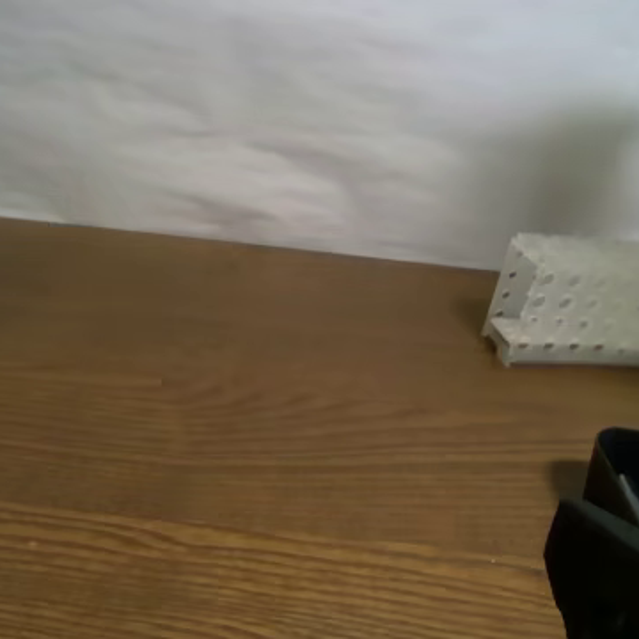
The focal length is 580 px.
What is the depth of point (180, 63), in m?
0.543
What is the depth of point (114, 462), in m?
0.338
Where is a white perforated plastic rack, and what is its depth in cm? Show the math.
Pixel: (613, 302)
Opposite edges: (614, 363), (621, 241)
Size in pixels = √((621 - 614)² + (363 - 241)²) = 122 px
Real size ≈ 10.2 cm
Depth = focal length × real size / size in pixels = 580 × 10.2 / 122 = 48.5 cm
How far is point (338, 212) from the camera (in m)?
0.608
